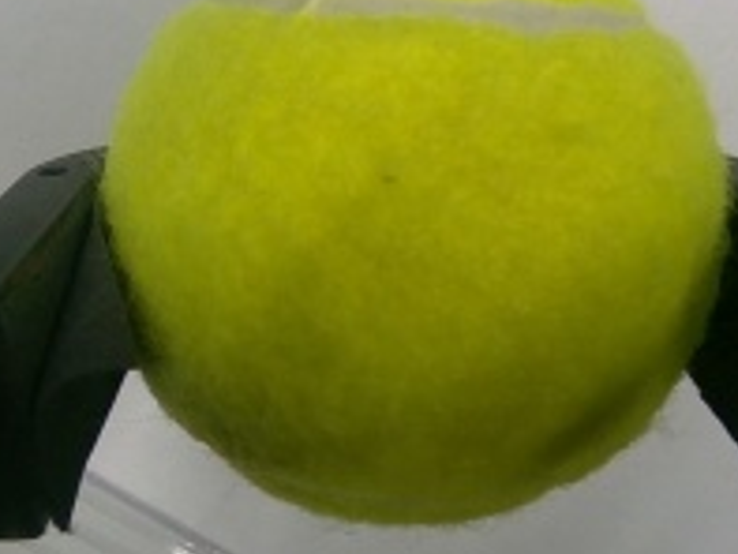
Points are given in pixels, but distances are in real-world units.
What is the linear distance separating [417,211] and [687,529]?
8.34 inches

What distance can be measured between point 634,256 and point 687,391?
0.169 meters

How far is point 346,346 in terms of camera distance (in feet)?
0.238

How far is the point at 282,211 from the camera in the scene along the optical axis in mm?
72

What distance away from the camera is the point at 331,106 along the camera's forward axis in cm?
7.2

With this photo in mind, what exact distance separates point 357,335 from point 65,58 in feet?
0.463

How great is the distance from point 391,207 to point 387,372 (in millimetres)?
15

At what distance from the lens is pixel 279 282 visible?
7.3 cm

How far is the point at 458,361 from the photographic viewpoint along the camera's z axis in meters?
0.072

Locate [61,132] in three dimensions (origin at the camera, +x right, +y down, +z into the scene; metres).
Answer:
(-0.072, -0.034, 0.188)

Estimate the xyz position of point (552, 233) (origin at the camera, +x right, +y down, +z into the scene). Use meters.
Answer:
(0.016, -0.004, 0.072)

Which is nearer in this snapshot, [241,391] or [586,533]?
[241,391]

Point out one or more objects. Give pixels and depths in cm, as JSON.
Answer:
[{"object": "yellow-green tennis ball", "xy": [417, 207], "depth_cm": 7.1}]

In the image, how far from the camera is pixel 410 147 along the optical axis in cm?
7.1

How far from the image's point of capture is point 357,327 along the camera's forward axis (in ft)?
0.236

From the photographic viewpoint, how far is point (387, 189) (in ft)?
0.232

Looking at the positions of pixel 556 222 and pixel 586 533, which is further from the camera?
pixel 586 533
